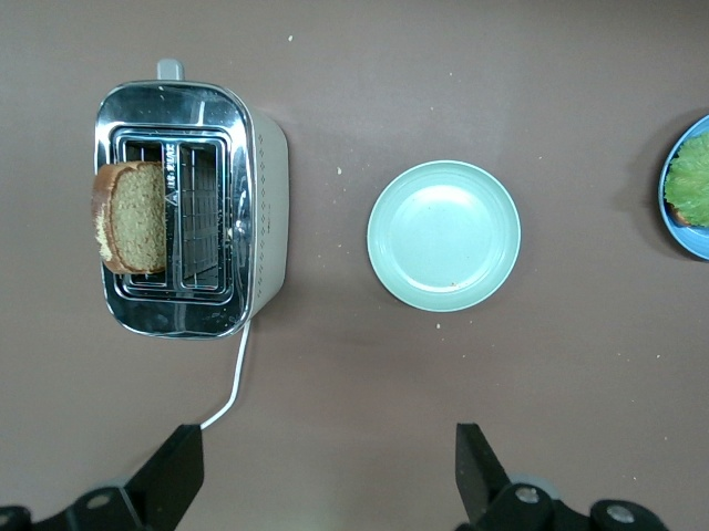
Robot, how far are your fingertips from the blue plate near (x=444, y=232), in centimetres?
About 44.3cm.

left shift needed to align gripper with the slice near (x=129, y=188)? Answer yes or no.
Yes.

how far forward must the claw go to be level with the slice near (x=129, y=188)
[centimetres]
About 22.6cm.

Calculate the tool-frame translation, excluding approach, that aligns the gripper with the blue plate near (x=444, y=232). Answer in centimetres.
12.5cm to the right, 7.6cm up.

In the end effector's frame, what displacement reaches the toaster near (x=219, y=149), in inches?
4.6in to the left, 6.0in up, 9.6in forward.

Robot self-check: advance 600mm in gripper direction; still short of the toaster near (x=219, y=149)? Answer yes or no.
No.

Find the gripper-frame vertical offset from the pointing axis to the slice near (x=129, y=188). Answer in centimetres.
11.6cm up.

